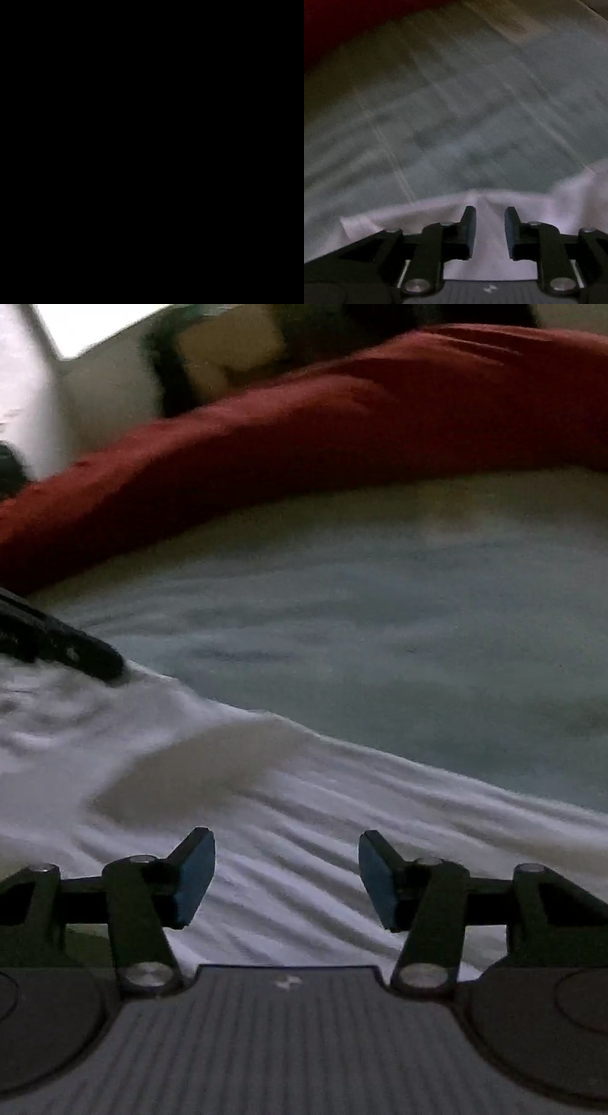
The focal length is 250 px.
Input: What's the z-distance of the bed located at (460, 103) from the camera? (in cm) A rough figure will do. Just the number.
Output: 25
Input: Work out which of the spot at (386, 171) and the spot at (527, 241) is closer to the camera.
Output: spot at (527, 241)
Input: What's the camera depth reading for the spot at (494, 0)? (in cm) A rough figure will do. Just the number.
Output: 35
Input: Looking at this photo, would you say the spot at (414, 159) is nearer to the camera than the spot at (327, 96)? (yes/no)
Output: yes
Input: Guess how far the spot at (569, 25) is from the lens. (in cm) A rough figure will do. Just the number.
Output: 32
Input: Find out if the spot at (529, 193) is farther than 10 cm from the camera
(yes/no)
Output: yes
